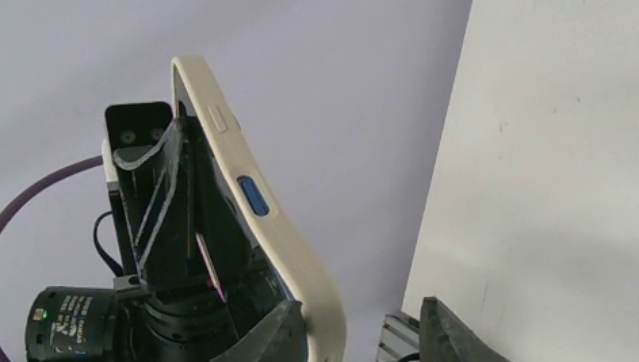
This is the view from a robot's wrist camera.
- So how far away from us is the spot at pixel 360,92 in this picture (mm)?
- It's roughly 819 millimetres from the lens.
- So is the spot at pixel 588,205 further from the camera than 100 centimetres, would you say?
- nope
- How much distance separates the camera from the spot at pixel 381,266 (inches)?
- Depth: 32.8 inches.
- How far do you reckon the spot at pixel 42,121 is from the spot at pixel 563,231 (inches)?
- approx 23.7 inches
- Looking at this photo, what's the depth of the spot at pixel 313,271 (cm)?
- Close to 16.8 centimetres.
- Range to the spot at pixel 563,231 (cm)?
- Maybe 51.4 centimetres.
